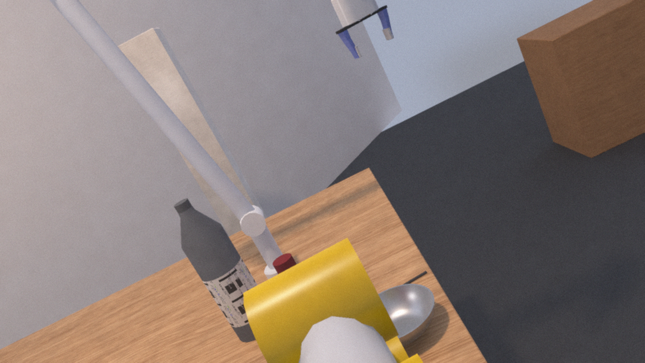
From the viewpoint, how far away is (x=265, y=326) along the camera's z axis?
446mm

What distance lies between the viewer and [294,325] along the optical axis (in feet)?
1.450

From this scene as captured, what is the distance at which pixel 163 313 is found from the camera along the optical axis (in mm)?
1390

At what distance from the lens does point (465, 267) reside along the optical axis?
8.235ft

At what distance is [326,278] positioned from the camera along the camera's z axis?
0.454 meters

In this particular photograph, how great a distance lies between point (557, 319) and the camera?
193.7cm

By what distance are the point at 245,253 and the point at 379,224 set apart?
1.483 feet

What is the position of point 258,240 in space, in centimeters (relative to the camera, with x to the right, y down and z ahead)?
(-14.7, 13.5, 120.1)

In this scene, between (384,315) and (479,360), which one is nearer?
(384,315)

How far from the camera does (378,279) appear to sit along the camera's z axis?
1037 millimetres

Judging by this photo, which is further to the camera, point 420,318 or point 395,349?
point 420,318

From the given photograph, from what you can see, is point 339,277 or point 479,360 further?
point 479,360

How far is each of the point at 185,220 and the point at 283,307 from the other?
0.587m

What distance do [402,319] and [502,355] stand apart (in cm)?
122.3

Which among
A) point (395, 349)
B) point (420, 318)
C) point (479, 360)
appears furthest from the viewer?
point (420, 318)

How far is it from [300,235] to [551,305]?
116.0cm

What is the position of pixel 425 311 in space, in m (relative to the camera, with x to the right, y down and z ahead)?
(0.168, 0.213, 0.854)

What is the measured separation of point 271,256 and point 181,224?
282 mm

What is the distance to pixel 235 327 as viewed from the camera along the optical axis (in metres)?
1.046

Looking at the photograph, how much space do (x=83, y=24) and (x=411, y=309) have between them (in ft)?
2.720

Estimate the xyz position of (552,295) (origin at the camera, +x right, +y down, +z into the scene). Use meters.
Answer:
(0.911, 0.452, 2.062)

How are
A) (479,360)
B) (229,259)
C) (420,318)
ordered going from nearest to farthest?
(479,360) → (420,318) → (229,259)

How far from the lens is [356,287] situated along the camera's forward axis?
445mm
